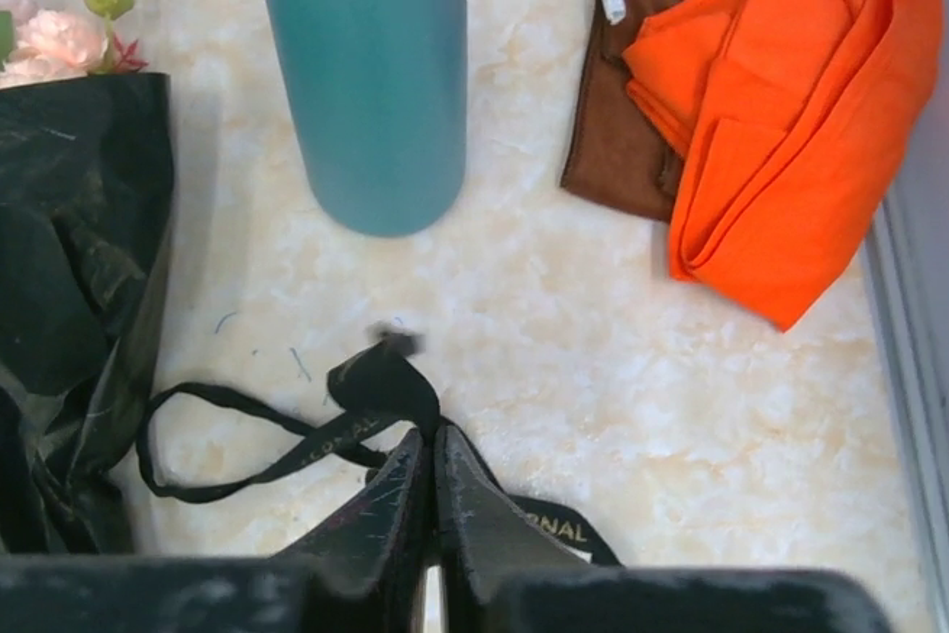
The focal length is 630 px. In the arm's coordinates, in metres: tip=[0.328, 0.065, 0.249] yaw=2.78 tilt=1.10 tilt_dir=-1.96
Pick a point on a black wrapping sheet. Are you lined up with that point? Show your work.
Black wrapping sheet: pixel (3, 189)
Going straight down, the gripper lands at: (423, 475)
Offset right in the image ~ -0.212 m
Offset up in the image ~ 0.137 m
Image right, in the arm's axes = (cos(yaw), sin(yaw)) = (cos(2.78), sin(2.78)) = (-0.935, 0.354)
Image up, in the arm's axes = (-sin(yaw), cos(yaw)) = (-0.354, -0.935)
Move = offset right * image right + offset up * image up = -0.212 * (-0.935, 0.354) + 0.137 * (-0.354, -0.935) = (0.150, -0.203) m
Target = tip + move = (0.328, 0.065) + (0.150, -0.203) = (0.478, -0.138) m
Distance to move = sqrt(0.150**2 + (-0.203)**2) = 0.252 m
Lined up (within 0.02 m)? 0.252 >= 0.02, so no
